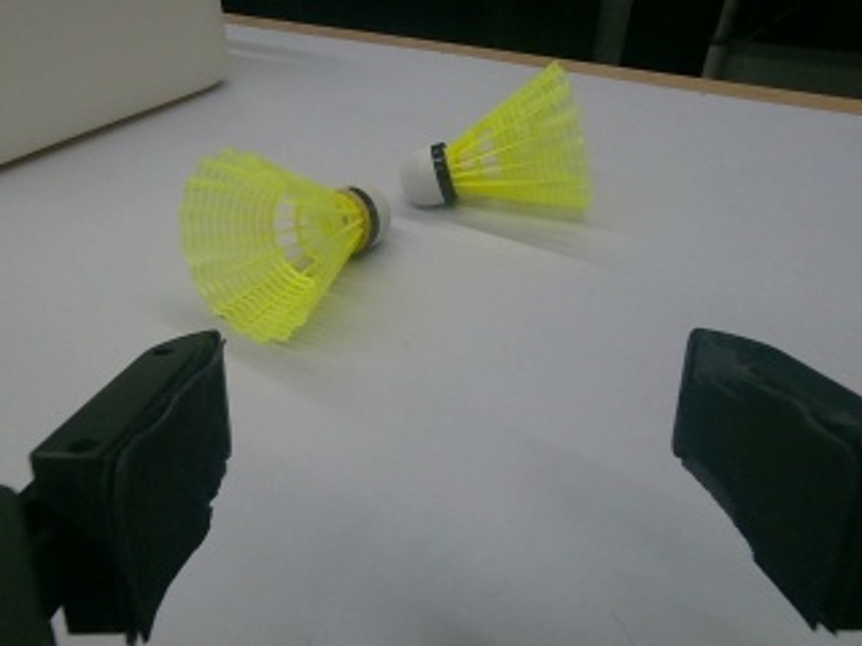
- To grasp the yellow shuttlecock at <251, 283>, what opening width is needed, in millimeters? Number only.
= 58
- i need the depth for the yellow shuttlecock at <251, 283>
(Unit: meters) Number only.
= 0.222
